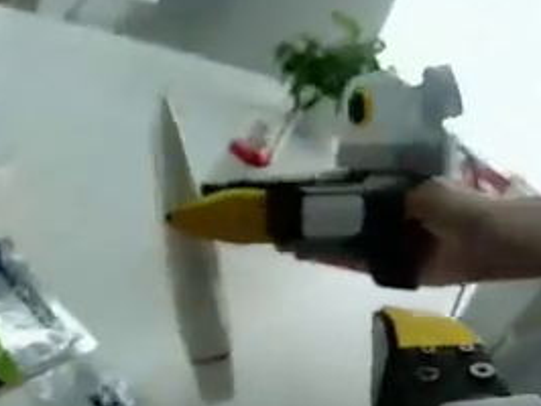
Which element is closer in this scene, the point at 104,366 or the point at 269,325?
the point at 104,366

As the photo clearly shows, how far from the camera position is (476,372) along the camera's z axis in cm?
8.7

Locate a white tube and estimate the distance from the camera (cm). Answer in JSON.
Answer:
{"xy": [194, 262], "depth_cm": 22.8}

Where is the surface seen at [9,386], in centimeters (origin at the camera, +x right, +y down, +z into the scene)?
(-15.1, 12.4, 21.7)

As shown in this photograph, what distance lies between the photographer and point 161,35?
3479 mm

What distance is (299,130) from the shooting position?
46.77 inches

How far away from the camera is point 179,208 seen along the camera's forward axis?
210 mm

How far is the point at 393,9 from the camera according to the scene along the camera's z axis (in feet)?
8.147

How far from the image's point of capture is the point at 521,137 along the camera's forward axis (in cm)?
216.6

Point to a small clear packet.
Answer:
[88,402]

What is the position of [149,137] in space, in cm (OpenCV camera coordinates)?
(-19.1, -10.4, 65.9)

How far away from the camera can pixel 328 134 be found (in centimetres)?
119.1

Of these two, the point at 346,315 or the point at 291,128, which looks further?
the point at 291,128

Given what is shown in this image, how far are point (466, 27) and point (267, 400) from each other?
254.7 cm

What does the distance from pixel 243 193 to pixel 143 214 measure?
288mm

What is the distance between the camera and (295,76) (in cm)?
116.5

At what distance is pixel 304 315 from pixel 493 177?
50.29 inches

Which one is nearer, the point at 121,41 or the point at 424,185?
the point at 424,185

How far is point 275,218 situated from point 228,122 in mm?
756
